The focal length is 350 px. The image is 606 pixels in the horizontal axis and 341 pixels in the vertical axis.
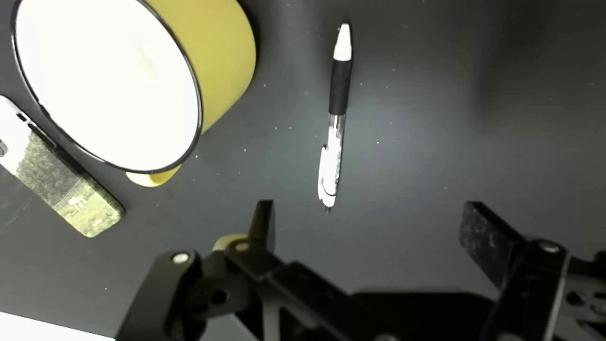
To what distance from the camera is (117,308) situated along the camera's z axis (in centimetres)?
47.7

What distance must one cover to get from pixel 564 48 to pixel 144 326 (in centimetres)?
23.1

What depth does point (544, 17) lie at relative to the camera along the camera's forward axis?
18.2cm

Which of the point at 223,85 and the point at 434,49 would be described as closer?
the point at 223,85

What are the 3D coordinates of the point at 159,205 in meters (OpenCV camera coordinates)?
(-0.140, 0.032, 0.335)

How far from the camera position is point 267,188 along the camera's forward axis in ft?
0.954

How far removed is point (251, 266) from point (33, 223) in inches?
17.17

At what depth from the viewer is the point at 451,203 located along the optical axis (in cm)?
25.7

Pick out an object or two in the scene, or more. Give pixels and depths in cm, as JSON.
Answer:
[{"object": "pen", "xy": [336, 121], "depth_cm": 24.1}]

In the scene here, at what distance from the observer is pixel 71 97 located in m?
0.169

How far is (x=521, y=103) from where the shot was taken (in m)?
0.207

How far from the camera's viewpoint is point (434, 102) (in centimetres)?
21.9

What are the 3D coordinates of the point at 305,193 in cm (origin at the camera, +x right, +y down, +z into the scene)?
(0.0, 1.8, 28.4)

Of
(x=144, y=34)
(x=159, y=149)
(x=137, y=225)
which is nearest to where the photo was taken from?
(x=144, y=34)

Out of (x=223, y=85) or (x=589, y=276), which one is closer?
(x=589, y=276)

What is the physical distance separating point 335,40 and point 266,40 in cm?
4.4

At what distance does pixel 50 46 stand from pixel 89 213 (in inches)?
9.63

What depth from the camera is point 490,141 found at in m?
0.224
